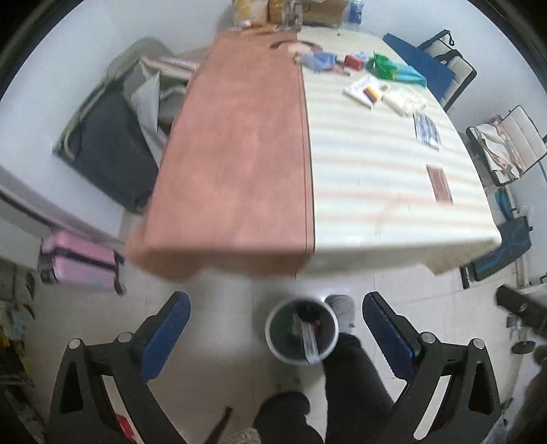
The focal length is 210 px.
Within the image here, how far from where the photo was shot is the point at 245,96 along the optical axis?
36.8 cm

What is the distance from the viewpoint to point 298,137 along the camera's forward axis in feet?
1.06

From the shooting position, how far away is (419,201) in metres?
0.28

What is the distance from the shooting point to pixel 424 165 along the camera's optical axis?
0.30m

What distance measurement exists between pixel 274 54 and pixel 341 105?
308 mm

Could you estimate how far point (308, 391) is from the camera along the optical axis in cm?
77.5

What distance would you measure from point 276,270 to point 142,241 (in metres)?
0.26

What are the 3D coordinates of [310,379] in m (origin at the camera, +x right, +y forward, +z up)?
(0.167, 0.798, -0.693)

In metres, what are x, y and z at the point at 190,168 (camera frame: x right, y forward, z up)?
(-0.138, 0.309, 0.104)

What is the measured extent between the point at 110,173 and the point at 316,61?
38.88 inches

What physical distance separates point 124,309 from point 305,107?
1.26m

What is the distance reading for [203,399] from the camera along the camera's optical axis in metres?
0.76

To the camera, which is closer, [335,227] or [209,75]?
[335,227]

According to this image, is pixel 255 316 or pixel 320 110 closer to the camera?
pixel 320 110

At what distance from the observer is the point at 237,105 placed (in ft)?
1.18

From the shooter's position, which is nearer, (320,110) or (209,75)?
(320,110)

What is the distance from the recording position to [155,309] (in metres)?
0.91

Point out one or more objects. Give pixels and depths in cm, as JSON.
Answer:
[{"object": "brown runner", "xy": [235, 160], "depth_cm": 31.0}, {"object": "cream packet", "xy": [401, 100], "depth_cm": 37.2}, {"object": "long white box", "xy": [309, 340], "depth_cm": 66.2}]
